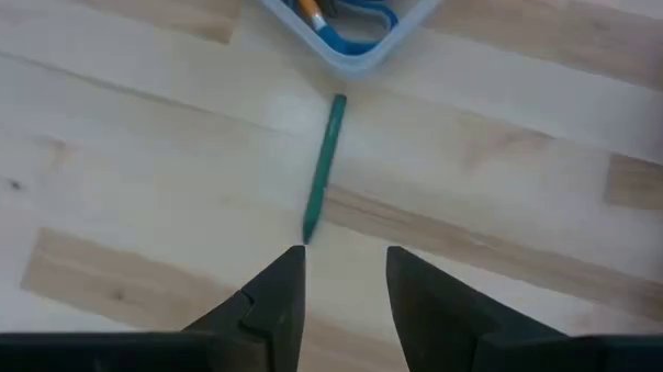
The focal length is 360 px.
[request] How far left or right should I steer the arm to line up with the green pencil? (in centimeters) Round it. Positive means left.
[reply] 1
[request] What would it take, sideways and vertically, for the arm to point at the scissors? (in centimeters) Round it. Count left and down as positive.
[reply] 0, -7
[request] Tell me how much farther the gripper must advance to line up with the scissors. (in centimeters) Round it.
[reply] 12
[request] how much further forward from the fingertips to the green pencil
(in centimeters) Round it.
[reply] 10
